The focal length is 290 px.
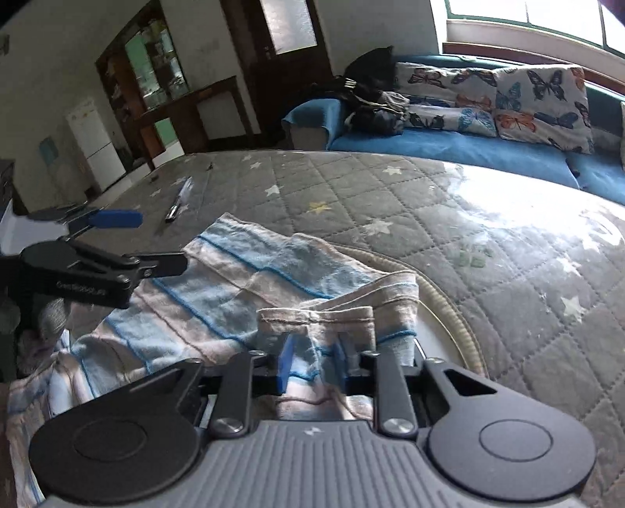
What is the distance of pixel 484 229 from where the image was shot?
216 millimetres

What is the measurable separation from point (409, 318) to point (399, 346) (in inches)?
0.67

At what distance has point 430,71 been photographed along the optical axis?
3.982 ft

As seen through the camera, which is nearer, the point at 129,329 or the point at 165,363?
the point at 165,363

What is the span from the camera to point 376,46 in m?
1.412

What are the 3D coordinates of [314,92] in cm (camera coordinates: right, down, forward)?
(1.1, -95.8, 134.6)

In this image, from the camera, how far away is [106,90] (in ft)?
10.007

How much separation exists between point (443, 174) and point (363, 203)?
107 mm

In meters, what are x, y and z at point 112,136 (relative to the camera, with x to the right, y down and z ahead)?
(-3.246, -2.180, 3.494)

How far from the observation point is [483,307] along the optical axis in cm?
16.5

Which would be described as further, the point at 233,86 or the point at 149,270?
the point at 233,86

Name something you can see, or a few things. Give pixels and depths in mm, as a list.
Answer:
- pen [178, 199]: 388 mm

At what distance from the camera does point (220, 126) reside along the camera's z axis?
261.4cm

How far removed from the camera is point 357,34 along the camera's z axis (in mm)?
1405

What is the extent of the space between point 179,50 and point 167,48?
17.25 inches

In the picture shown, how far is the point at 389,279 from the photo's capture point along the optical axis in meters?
0.164

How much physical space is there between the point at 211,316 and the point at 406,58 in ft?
5.955

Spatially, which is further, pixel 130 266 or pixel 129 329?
pixel 129 329
